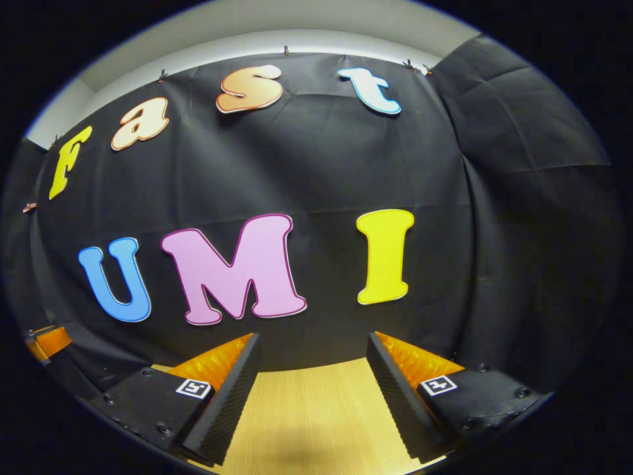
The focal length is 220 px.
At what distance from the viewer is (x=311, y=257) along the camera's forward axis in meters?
0.53

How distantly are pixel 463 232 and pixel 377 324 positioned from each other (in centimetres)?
47.2

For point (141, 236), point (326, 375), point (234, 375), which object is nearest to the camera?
point (234, 375)

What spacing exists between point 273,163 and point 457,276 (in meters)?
0.74

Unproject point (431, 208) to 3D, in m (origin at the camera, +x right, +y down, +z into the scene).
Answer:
(0.362, -0.107, 0.592)

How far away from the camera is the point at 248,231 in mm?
489

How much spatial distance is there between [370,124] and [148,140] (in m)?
0.66

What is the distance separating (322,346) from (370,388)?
0.731ft

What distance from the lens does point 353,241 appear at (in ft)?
1.79

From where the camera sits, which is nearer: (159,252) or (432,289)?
(159,252)

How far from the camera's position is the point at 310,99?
495 mm

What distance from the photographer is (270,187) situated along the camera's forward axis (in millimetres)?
497

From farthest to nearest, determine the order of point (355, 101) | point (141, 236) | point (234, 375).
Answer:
1. point (355, 101)
2. point (141, 236)
3. point (234, 375)

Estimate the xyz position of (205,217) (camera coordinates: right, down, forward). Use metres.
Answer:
(-0.271, -0.058, 0.466)

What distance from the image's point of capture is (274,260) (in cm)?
50.7

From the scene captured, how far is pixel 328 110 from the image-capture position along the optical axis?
508 mm

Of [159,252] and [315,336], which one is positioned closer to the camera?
[159,252]

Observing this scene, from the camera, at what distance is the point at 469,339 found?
0.59 m

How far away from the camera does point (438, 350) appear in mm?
676

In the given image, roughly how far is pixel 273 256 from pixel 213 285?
177mm

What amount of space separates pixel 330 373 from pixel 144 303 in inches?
25.63

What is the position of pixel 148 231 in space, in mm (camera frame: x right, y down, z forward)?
(-446, -21, 431)
